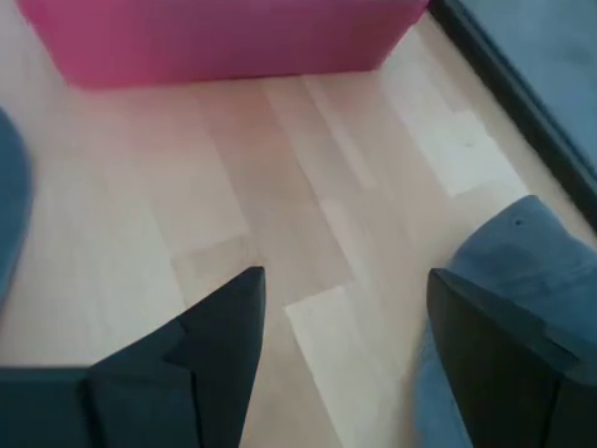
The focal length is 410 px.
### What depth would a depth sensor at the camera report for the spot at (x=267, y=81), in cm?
About 29.6 centimetres.

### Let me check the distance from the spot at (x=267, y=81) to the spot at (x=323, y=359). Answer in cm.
About 19.5 centimetres.

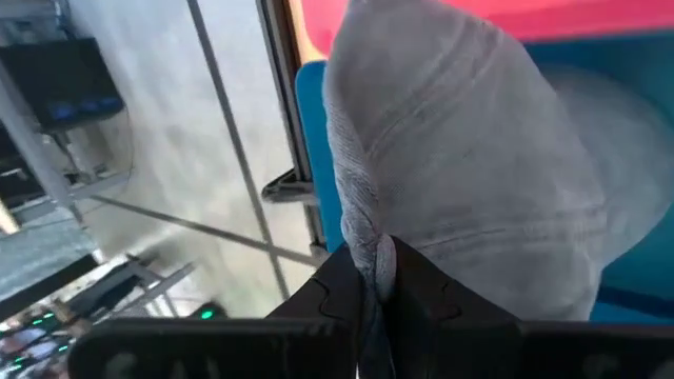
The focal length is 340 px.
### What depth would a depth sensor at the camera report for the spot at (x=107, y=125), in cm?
About 248.4 centimetres.

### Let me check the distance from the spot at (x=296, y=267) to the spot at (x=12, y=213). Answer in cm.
About 181.0 centimetres.

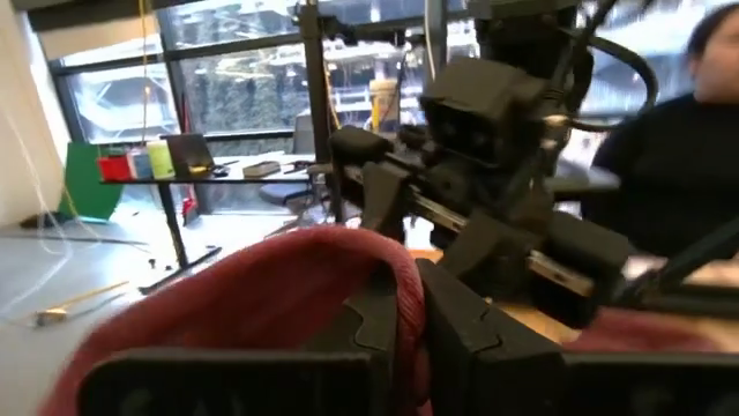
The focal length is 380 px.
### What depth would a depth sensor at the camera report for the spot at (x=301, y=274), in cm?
About 10.5 centimetres.

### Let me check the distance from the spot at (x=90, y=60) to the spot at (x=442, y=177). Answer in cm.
About 476.9 centimetres.

